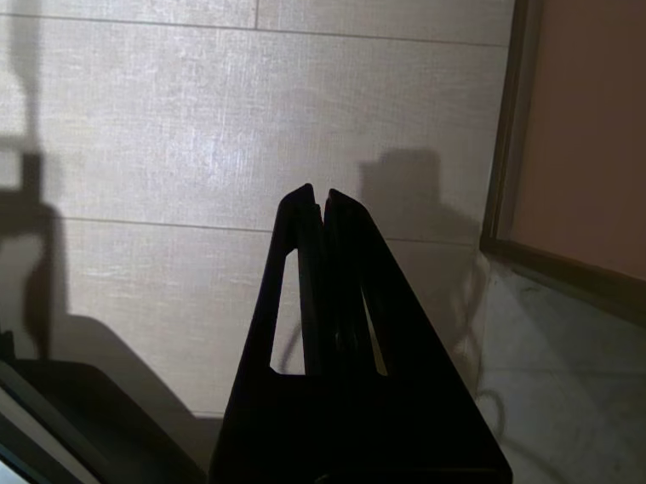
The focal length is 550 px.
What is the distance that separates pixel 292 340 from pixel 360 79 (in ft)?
0.896

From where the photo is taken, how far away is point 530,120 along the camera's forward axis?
1.660ft

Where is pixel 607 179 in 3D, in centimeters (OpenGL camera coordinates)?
(19.5, 4.4, -39.3)

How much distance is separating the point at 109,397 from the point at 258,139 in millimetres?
309

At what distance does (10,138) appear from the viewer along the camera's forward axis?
0.517m

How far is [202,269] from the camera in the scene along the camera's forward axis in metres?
0.552

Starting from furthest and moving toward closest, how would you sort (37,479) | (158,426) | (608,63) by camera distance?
(158,426) > (608,63) > (37,479)

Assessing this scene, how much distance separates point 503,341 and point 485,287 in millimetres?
61

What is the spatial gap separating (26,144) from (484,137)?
0.453 metres

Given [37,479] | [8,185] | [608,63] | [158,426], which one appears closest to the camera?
[37,479]

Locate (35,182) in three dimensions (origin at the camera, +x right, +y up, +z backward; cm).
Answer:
(-28.7, 6.0, -52.6)

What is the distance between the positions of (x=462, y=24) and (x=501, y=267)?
0.243 m

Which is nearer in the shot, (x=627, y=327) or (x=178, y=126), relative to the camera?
(x=178, y=126)

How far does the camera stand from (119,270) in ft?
1.791

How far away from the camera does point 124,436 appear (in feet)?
1.821

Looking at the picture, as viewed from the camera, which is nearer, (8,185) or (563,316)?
(8,185)

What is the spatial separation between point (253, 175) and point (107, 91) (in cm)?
16.4

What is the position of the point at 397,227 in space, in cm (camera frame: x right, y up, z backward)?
(7.3, 1.5, -55.9)

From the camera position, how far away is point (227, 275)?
0.555 m

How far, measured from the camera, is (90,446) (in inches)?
15.75

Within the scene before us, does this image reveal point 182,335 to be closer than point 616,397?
Yes

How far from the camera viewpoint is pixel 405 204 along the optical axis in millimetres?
556

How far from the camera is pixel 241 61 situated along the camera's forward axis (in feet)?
1.721
